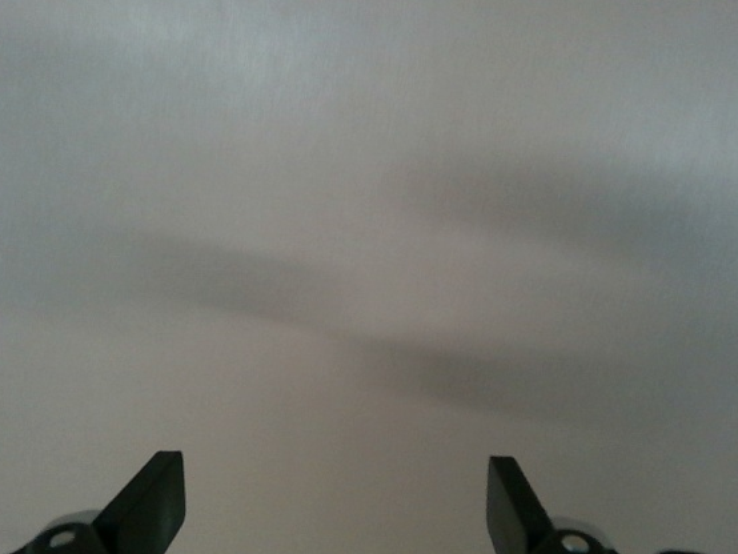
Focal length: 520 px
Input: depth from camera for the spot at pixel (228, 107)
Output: Close to 25.0 cm.
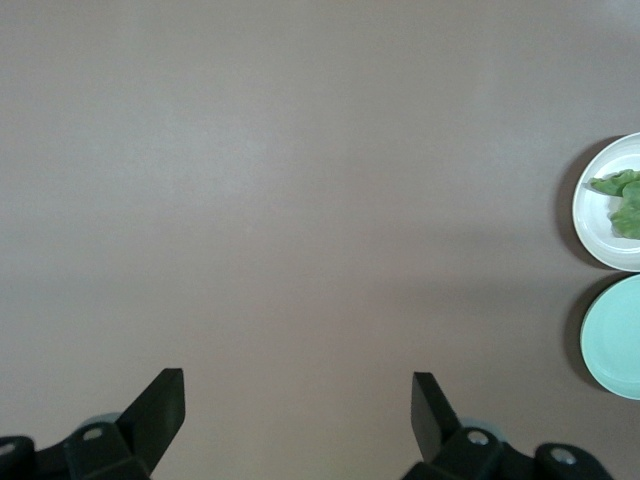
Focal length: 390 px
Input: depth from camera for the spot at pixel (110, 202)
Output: Close to 59.7 cm.
